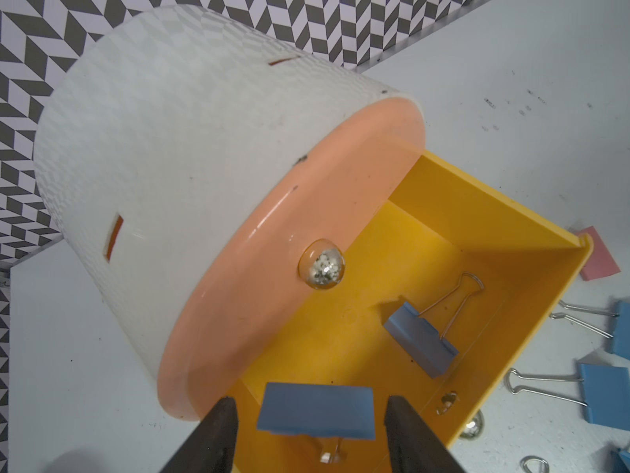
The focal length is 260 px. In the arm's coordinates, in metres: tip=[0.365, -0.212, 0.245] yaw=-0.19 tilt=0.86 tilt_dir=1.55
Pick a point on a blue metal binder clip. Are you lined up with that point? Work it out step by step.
Blue metal binder clip: at (607, 386)
Going straight down, the gripper lands at: (299, 404)
Gap right in the picture ≈ 0.252 m
Gap up in the picture ≈ -0.008 m, ignoring height (the point only appears above the landing spot because of the viewpoint)
Picture right, in the arm's axes = (cos(yaw), sin(yaw)) = (cos(-0.19), sin(-0.19)) = (0.982, -0.189)
Picture up, in the arm's axes = (-sin(yaw), cos(yaw)) = (0.189, 0.982)
Move = gap right * picture right + gap up * picture up = 0.252 * (0.982, -0.189) + (-0.008) * (0.189, 0.982) = (0.246, -0.055) m
Target = tip + move = (0.365, -0.212) + (0.246, -0.055) = (0.611, -0.267) m
Length of the move = sqrt(0.246^2 + (-0.055)^2) = 0.252 m
Lined up (within 0.02 m)? 0.252 >= 0.02, so no
